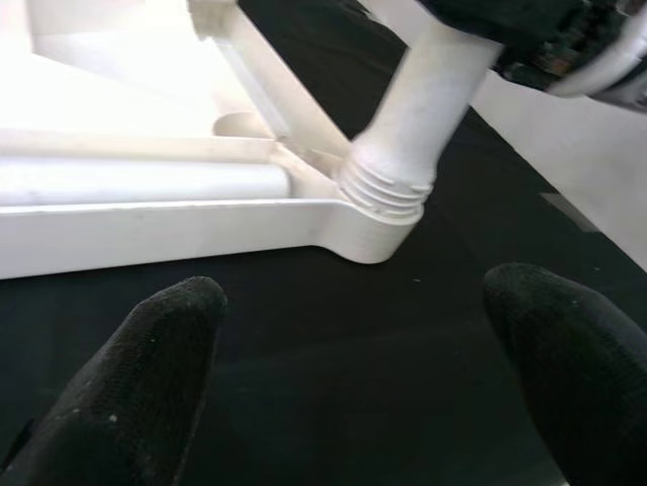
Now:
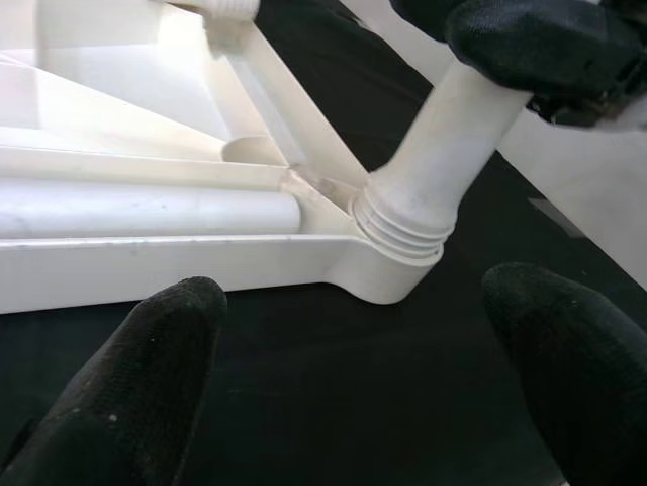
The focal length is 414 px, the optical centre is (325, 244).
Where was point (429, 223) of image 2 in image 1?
[407, 182]
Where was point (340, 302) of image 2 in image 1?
[329, 262]
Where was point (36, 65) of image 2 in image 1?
[32, 51]
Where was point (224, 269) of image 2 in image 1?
[222, 233]
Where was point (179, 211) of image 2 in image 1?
[176, 180]
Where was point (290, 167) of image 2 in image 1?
[277, 139]
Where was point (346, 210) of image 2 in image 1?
[330, 177]
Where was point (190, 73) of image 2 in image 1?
[177, 55]
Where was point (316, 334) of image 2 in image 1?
[308, 290]
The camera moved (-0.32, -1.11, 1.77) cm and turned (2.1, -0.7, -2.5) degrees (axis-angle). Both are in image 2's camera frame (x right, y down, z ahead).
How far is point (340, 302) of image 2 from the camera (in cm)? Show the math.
In image 1: (329, 262)
Lens distortion: small
Without the rotation = (329, 262) rotated by (-2.1, 0.7, 2.5) degrees = (333, 278)
Disparity in y = 278 - 302 = -24 px
Pixels from centre = 278 - 244 = 34 px
Depth = (focal length × move down - pixels from centre × move ahead) / disparity = (414 × (-1.11) - 34 × 1.77) / (-24) = (-459.54 - 60.18) / (-24) = -519.72 / (-24) = 21.7 cm
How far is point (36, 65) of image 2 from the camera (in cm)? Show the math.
In image 1: (32, 51)
Lens distortion: small
Without the rotation = (32, 51) rotated by (-2.1, 0.7, 2.5) degrees = (52, 59)
Disparity in x = 52 - 36 = 16 px
Pixels from centre = 52 - 325 = -273 px
Depth = (focal length × move right - pixels from centre × move ahead) / disparity = (414 × (-0.32) - (-273) × 1.77) / 16 = (-132.48 - (-483.21)) / 16 = 350.73 / 16 = 21.9 cm
